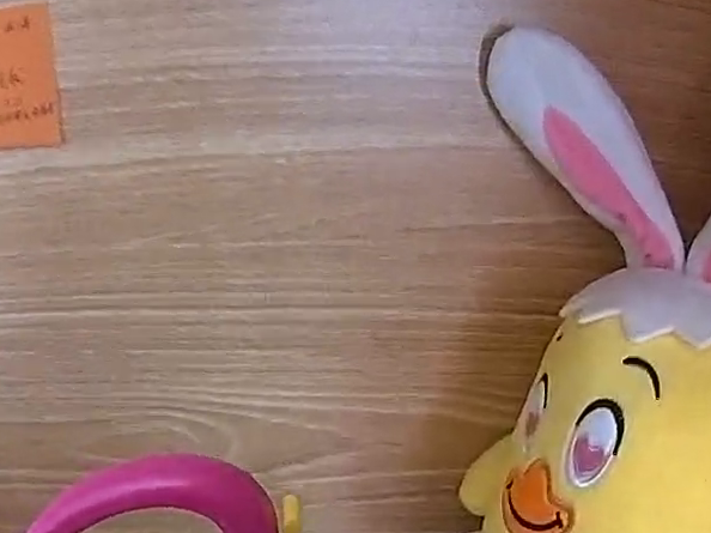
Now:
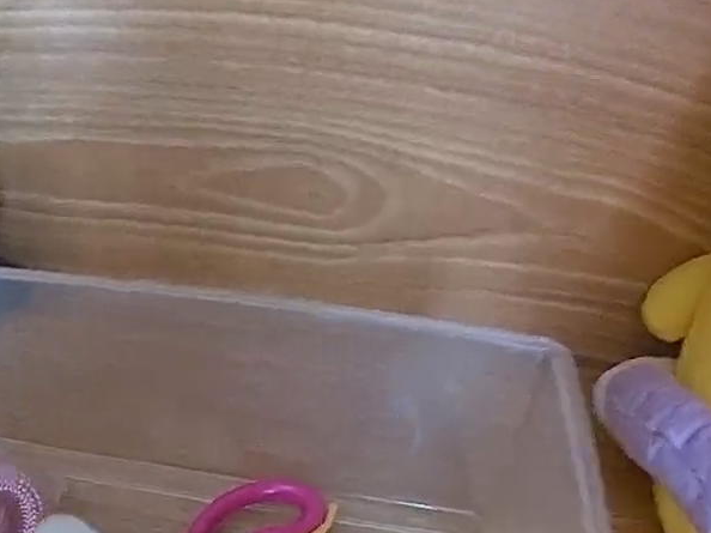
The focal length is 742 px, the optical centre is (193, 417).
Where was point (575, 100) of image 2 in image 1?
[371, 336]
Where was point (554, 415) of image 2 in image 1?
out of view
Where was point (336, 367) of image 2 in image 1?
out of view
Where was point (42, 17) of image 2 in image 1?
out of view
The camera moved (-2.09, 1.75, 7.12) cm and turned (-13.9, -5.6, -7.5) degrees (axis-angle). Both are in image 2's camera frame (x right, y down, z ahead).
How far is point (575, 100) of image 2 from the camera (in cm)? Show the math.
Match in image 1: (371, 336)
Lens distortion: too large to triangulate
Depth by eye ≈ 23.1 cm
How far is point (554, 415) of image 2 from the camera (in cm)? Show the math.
Match in image 1: out of view, so can't triangulate
Depth by eye ≈ 18.0 cm
